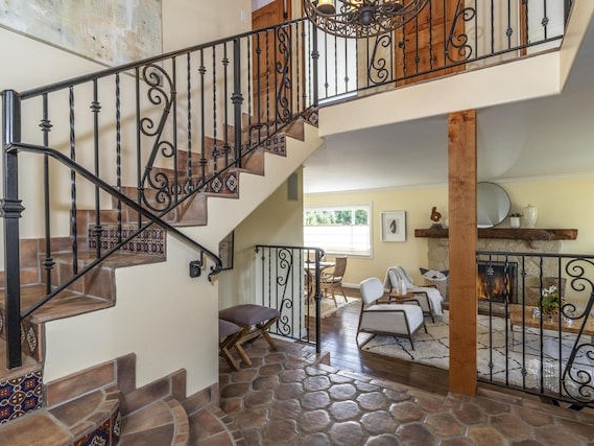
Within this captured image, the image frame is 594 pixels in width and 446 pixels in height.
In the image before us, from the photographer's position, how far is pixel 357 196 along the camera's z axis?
7973 millimetres

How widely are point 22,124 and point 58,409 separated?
5.63 feet

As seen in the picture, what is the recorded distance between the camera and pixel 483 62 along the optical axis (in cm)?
338

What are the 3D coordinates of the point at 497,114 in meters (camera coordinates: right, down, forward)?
(1.56, -0.84, 2.42)

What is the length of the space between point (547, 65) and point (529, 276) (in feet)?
16.3

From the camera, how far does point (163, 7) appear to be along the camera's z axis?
2.81 metres

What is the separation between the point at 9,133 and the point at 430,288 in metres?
5.79

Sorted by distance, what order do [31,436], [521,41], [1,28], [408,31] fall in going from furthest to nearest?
[408,31] → [521,41] → [1,28] → [31,436]

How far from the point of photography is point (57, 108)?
2.17 metres

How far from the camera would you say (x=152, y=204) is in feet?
8.03

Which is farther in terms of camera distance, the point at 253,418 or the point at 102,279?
the point at 253,418

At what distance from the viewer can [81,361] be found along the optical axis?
1327 mm

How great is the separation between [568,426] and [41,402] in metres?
2.67

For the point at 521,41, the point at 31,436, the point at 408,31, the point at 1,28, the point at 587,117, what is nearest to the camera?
the point at 31,436

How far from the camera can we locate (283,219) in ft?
14.4

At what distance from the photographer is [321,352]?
3.01 meters

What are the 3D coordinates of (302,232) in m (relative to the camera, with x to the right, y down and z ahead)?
(0.08, 0.14, 4.73)

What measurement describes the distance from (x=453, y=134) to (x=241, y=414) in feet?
7.95

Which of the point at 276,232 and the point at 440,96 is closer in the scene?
the point at 440,96

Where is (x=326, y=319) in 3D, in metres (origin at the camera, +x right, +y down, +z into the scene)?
(0.50, 1.65, 5.42)

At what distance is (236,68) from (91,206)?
1.47 metres

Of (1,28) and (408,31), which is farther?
(408,31)

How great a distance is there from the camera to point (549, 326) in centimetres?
362
